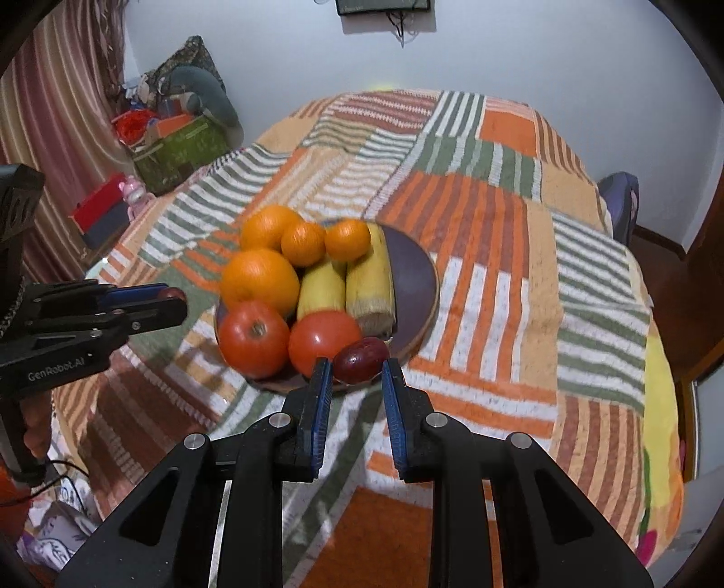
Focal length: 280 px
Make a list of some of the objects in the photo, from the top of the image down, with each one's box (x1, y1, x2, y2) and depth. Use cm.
green bag: [133, 116, 229, 195], 112.2 cm
pink plush toy: [119, 175, 156, 222], 70.5 cm
orange fruit: [239, 204, 303, 251], 22.4 cm
orange fruit: [325, 219, 371, 262], 19.6 cm
orange fruit: [281, 222, 326, 267], 20.5 cm
yellow corn cob: [346, 223, 395, 337], 18.5 cm
dark round plate: [214, 224, 439, 394], 22.4 cm
orange fruit: [219, 249, 300, 317], 19.1 cm
yellow corn cob: [296, 257, 346, 320], 20.6 cm
red tomato: [218, 300, 290, 379], 15.8 cm
red tomato: [289, 310, 362, 378], 15.7 cm

